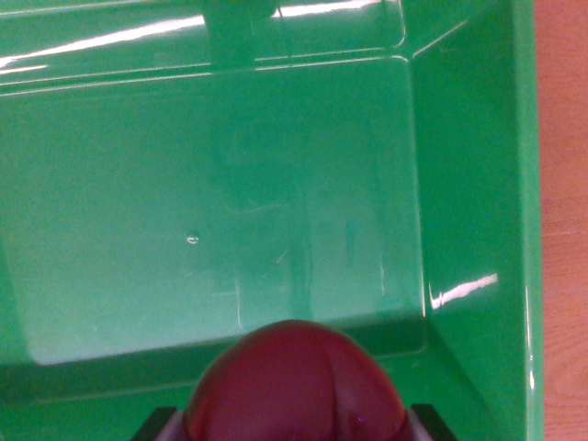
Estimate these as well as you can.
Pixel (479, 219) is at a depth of 341mm.
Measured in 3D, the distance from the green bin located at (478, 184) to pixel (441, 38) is 96mm.
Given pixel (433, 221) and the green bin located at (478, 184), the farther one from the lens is pixel (433, 221).
